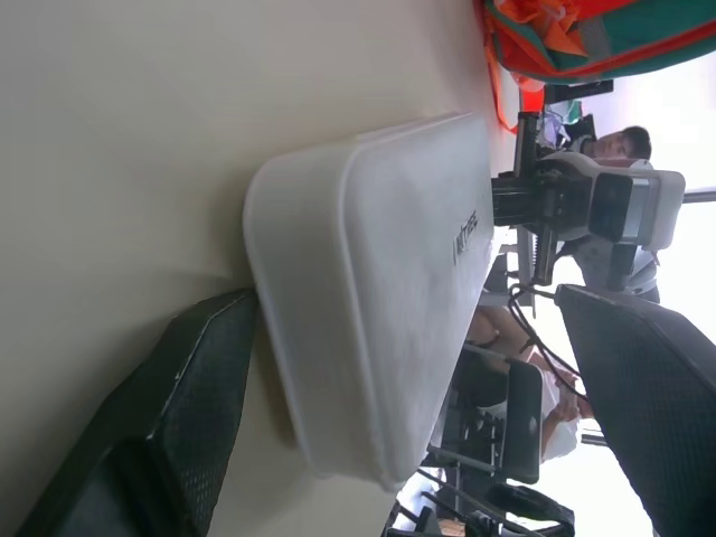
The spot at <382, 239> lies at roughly 3.4 inches from the camera.
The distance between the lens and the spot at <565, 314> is 3.8 inches.
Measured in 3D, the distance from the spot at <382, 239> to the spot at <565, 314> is 1.8 inches.
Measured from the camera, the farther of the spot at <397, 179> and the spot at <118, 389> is the spot at <397, 179>.
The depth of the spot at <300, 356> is 3.5 inches.
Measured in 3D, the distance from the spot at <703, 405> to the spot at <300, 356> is 2.6 inches.
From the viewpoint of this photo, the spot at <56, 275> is 2.6 inches away.
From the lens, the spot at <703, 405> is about 2.3 inches away.
